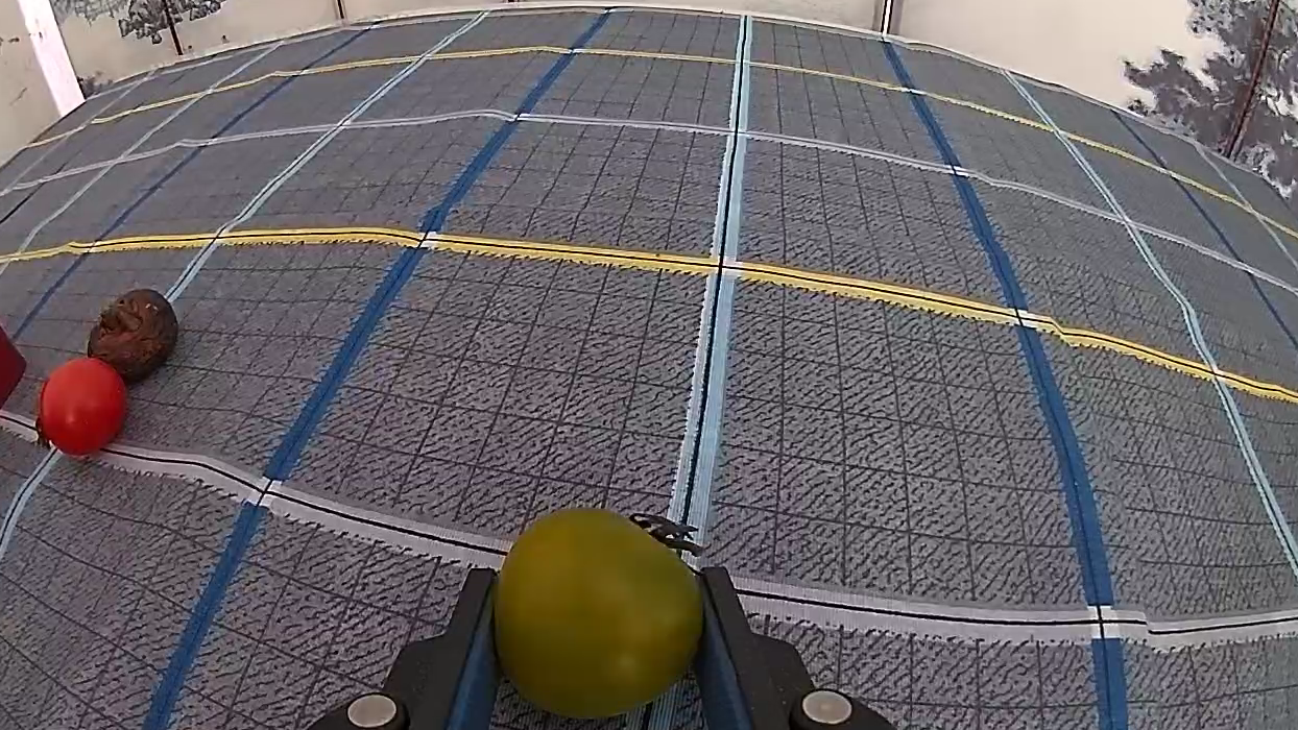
**Someone says the yellow-green fruit at pixel column 598, row 612 is nearer to the camera than the dark brown fruit at pixel column 131, row 335. Are they right?**
yes

**Starting at the camera, which would the arm touch after the shorter straight move, the yellow-green fruit at pixel column 598, row 612 or the dark brown fruit at pixel column 131, row 335?**
the yellow-green fruit

**A hand reaching in from which edge of the photo is less likely to knock the dark brown fruit at pixel column 131, row 335, left or right?**
right

**After the wrist spins the camera half a turn around its viewing axis, where would the yellow-green fruit at pixel column 598, row 612 be relative to the red fruit at pixel column 81, row 406: left or right?**
left

**If the yellow-green fruit at pixel column 598, row 612 is towed to the left on screen, is it being pulled toward the red fruit at pixel column 81, row 406?**
yes

